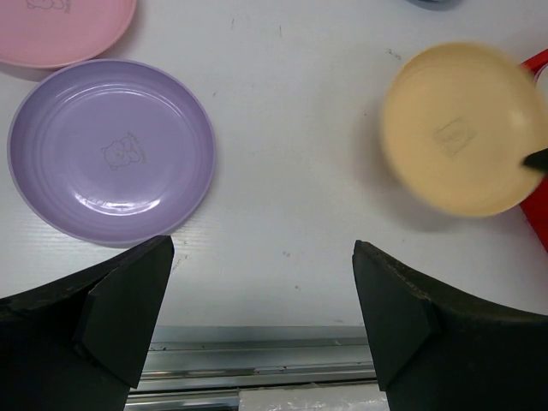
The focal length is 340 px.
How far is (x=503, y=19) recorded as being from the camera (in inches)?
22.27

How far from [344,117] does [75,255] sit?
0.358 m

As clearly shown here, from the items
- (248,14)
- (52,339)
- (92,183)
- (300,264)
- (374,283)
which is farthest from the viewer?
(248,14)

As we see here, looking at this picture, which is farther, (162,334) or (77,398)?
(162,334)

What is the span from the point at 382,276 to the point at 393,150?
0.933 ft

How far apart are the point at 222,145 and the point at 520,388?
1.224 feet

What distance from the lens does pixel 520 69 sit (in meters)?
0.377

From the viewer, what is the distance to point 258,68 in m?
0.426

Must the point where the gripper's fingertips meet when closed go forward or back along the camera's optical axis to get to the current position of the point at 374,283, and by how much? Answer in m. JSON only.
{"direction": "back", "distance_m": 0.034}

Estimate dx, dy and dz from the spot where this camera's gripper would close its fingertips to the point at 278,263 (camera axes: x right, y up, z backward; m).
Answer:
(0.012, -0.047, -0.245)

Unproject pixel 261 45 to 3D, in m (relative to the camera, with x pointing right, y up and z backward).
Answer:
(-0.016, 0.211, -0.433)

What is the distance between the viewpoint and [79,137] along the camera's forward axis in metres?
0.351

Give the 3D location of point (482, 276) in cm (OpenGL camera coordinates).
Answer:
(29.4, -9.5, -46.9)

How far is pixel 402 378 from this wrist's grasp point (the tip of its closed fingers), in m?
0.077

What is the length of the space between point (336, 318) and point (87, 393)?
0.352 metres

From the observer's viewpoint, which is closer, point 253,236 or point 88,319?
point 88,319

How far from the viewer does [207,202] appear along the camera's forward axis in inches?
15.07

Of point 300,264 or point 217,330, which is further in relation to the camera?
point 300,264

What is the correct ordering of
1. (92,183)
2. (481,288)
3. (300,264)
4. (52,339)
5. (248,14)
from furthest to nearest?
(481,288) > (248,14) > (300,264) > (92,183) > (52,339)

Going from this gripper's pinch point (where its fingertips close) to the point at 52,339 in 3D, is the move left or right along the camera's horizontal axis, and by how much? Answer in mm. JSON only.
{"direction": "left", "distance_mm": 42}

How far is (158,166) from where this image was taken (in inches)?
14.59

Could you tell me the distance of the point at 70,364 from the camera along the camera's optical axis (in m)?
0.078

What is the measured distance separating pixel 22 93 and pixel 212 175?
214mm

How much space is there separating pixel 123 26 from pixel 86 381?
1.279 ft

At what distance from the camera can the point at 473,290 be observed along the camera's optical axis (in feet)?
1.516

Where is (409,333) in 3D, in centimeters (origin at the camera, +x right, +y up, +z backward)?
(3.5, -3.2, -8.6)

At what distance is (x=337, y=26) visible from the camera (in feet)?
1.544
